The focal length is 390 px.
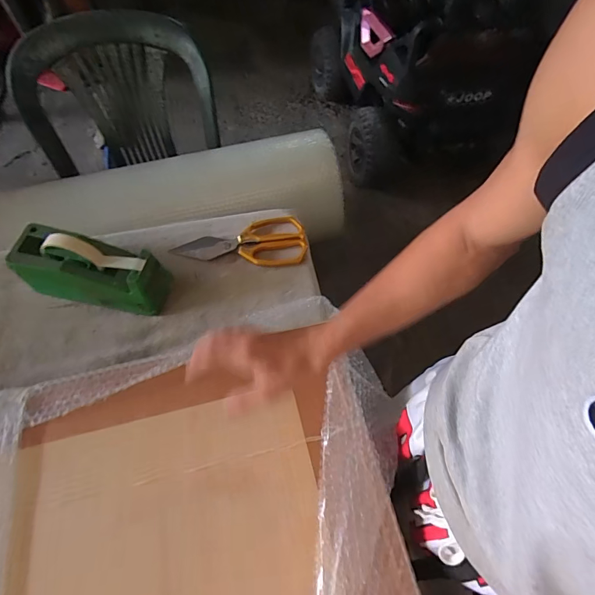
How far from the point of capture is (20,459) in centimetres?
47.5

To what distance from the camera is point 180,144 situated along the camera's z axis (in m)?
2.00

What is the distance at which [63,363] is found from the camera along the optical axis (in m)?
0.57

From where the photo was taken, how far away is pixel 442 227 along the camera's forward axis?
1.243 feet

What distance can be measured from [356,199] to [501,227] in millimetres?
1476

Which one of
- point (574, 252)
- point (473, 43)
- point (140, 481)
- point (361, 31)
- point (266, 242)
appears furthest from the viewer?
point (361, 31)

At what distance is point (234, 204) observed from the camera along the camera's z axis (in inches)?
36.46

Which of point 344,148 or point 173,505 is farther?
point 344,148

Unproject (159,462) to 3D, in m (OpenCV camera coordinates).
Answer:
(-0.170, 0.204, 0.478)

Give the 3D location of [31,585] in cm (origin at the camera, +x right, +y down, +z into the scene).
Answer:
(-28.6, 31.0, 41.6)

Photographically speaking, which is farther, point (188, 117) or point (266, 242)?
point (188, 117)

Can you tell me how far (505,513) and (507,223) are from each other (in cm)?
22.5

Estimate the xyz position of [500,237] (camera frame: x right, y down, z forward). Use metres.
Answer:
(0.173, -0.051, 0.329)

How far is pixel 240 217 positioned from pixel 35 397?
1.350 feet

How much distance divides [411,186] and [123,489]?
159.4 cm

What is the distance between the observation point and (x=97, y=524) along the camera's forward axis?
44.3cm

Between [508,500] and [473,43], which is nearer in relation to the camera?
[508,500]

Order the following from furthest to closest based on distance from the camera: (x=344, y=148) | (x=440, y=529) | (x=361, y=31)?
1. (x=344, y=148)
2. (x=361, y=31)
3. (x=440, y=529)

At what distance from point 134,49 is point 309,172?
0.51 meters

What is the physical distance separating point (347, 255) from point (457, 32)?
896 mm

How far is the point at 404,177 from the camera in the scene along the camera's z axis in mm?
1659

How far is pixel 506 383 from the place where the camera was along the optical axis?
0.30 metres

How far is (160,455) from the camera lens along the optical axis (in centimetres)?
48.2
